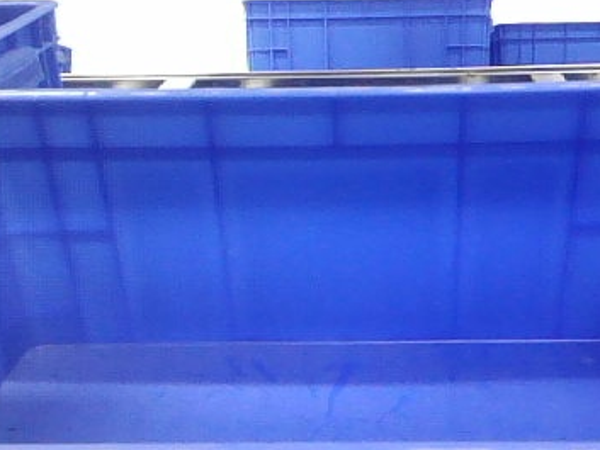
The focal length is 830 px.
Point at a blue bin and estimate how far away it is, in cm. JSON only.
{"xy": [337, 33], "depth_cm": 145.2}
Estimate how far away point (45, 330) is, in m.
0.522
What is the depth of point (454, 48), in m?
1.463
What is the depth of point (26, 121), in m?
0.461
